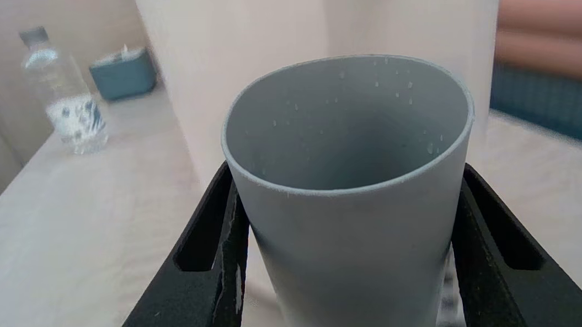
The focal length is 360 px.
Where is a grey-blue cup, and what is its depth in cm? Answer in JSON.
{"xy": [345, 137], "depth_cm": 13.8}
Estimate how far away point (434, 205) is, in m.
0.083
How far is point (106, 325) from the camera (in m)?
0.260
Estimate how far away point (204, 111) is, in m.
0.186
